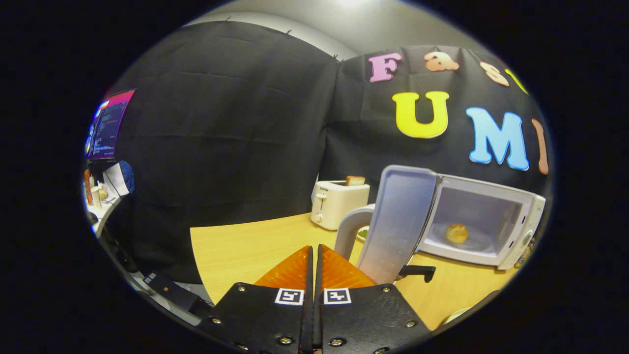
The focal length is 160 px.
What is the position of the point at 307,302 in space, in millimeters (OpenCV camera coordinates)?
(-6, 72, 62)

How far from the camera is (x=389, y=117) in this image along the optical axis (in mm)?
728

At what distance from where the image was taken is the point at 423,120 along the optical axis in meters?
0.59

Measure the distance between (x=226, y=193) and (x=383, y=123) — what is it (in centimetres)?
89.8

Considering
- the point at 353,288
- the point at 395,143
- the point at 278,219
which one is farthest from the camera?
the point at 395,143

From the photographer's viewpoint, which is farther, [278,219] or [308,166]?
[308,166]

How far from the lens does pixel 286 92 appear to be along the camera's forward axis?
2.490 feet

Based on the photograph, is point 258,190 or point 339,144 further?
point 339,144

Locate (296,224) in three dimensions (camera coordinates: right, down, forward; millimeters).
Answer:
(-77, 167, 547)

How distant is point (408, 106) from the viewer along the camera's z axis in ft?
2.11

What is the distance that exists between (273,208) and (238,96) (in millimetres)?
712

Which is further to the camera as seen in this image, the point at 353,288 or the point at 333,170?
the point at 333,170

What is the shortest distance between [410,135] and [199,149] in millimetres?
977

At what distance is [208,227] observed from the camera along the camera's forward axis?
15.48 inches

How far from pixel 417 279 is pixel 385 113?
853 mm

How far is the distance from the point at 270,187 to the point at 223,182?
0.841 ft

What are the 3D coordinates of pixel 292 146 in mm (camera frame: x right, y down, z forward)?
(-144, -238, 868)

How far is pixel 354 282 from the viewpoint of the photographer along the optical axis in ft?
0.27

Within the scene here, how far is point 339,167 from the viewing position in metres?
0.97

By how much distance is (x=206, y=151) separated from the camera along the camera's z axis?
1.922ft

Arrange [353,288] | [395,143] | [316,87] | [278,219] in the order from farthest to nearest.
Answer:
[316,87], [395,143], [278,219], [353,288]

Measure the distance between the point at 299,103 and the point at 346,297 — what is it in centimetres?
98.1

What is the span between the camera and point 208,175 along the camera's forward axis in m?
0.61
